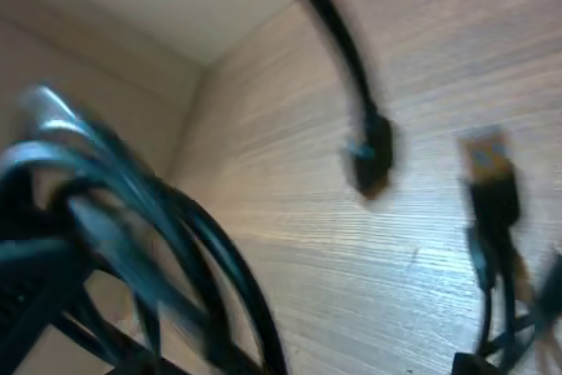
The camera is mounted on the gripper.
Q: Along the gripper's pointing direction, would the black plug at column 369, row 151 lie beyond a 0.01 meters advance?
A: yes
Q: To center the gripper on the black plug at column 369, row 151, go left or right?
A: right
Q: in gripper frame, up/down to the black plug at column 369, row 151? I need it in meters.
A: 0.046 up
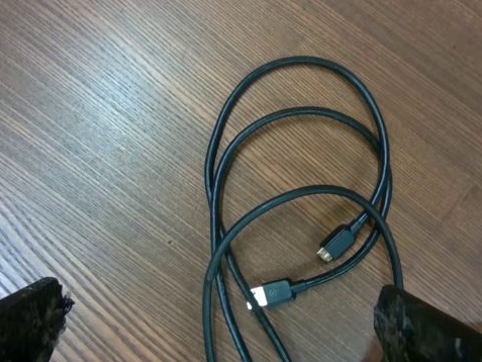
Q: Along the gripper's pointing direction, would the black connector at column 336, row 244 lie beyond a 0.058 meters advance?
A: yes
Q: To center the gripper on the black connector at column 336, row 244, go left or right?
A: right
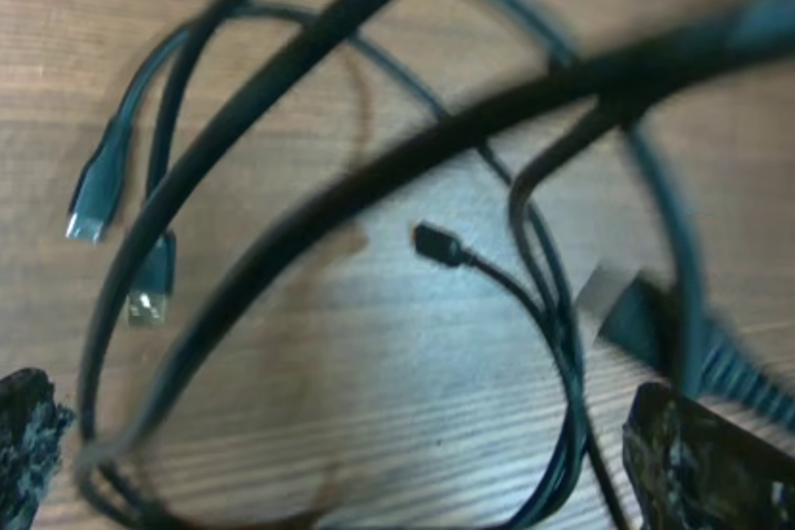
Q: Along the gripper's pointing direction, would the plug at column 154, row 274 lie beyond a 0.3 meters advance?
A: no
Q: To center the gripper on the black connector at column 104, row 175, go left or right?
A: left
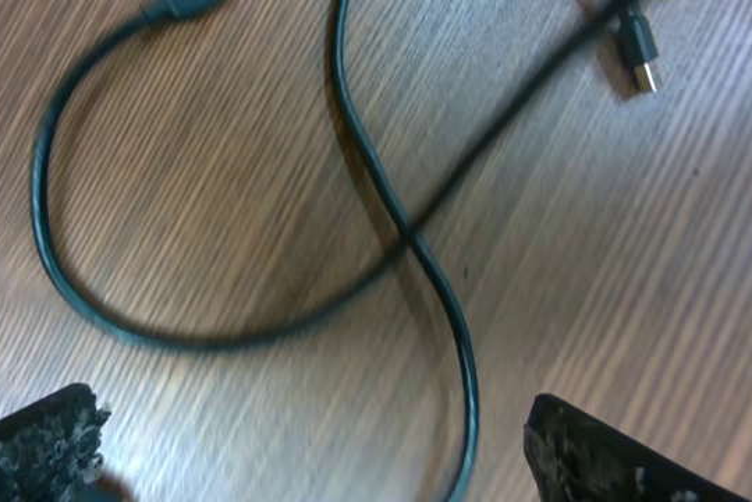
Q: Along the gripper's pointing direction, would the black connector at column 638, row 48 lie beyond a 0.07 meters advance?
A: yes
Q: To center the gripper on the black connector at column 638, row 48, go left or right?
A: right
